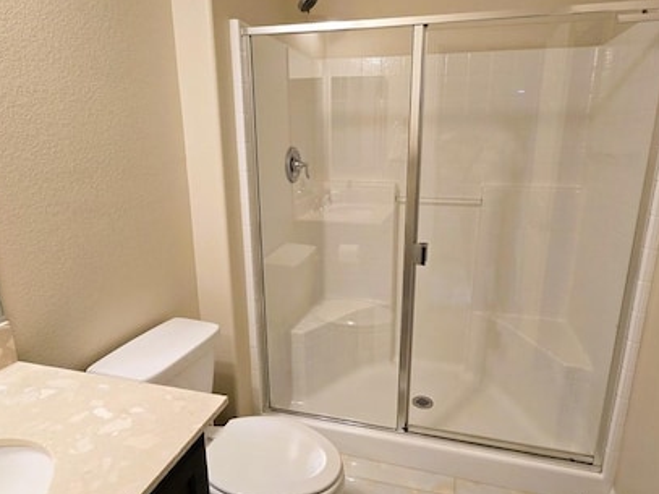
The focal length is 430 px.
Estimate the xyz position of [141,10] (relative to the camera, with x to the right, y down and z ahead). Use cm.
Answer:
(-60, -75, 141)

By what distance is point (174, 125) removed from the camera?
1.59m

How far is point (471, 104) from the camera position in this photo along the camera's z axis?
2154 millimetres

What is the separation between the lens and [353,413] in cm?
203

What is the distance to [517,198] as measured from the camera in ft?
7.19

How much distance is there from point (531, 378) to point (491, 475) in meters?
0.52

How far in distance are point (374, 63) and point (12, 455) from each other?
207 cm

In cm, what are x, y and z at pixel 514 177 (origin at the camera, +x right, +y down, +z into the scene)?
(94, -35, 218)

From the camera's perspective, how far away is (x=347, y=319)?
7.60ft

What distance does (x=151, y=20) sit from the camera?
145cm

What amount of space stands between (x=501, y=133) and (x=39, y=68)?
1903 millimetres

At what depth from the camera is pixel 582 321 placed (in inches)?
76.3

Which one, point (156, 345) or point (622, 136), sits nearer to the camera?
point (156, 345)

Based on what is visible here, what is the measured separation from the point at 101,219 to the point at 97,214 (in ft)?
0.06

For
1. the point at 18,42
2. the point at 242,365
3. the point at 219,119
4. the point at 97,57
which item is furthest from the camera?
the point at 242,365

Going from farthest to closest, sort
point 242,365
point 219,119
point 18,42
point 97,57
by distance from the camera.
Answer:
point 242,365 > point 219,119 > point 97,57 > point 18,42

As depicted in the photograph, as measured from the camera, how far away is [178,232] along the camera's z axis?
166 centimetres

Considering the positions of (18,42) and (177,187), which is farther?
(177,187)

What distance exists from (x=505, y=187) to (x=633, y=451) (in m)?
1.26

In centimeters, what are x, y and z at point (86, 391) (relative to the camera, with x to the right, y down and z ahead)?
(-53, 31, 96)

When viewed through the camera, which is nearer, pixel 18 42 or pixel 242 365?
pixel 18 42

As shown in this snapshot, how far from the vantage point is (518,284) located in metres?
2.24

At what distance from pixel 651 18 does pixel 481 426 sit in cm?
166
